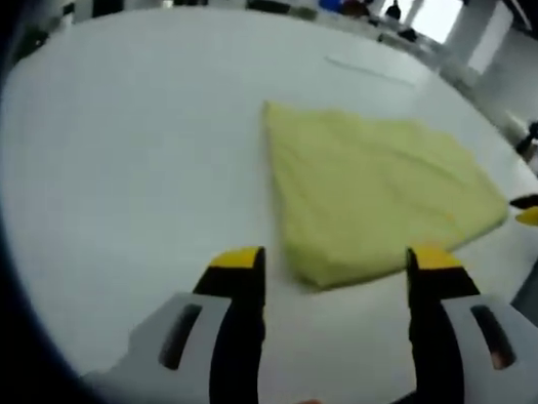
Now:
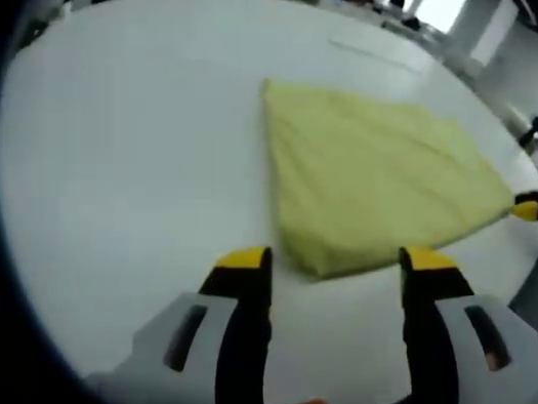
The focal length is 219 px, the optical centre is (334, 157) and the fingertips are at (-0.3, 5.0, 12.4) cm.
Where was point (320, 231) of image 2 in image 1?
[321, 245]
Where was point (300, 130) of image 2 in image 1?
[301, 151]
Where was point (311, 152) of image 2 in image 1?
[311, 171]
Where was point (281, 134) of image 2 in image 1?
[282, 156]
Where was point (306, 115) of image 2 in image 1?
[307, 137]
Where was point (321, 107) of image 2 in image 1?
[320, 127]
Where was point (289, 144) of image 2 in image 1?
[290, 165]
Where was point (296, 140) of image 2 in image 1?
[297, 161]
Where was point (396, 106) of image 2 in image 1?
[394, 122]
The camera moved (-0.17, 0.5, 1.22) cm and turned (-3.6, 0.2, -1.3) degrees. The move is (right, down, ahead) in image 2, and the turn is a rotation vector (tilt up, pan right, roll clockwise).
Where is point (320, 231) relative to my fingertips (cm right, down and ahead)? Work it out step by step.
Match in image 1: (321, 245)
Lens distortion: small
Corrected for the turn = (321, 245) rotated by (3.6, -0.2, 1.3) degrees = (319, 229)
Shift in y = 229 - 231 = -2 px, too small to triangulate
Depth: about 14.2 cm
Right of the camera: about -0.9 cm
Down from the camera: about 5.0 cm
Offset = (right, down, depth) - fingertips = (-0.9, 5.0, 14.2) - (-0.3, 5.0, 12.4) = (-0.6, 0.0, 1.8) cm
Would the fingertips close on that exact spot? no
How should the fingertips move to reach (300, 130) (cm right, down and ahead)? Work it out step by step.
Match in image 1: (301, 151)
Lens distortion: small
Corrected for the turn = (301, 151) rotated by (3.6, -0.2, 1.3) degrees = (300, 136)
Shift in y = 136 - 130 = 6 px, too small to triangulate
Depth: about 19.5 cm
Right of the camera = (x - centre x) * depth / focal length = (300 - 334) * 19.5 / 219 = -3.0 cm
Down from the camera = (y - centre y) * depth / focal length = (130 - 157) * 19.5 / 219 = -2.4 cm
Offset = (right, down, depth) - fingertips = (-3.0, -2.4, 19.5) - (-0.3, 5.0, 12.4) = (-2.7, -7.4, 7.1) cm
Would the fingertips close on that exact spot? no
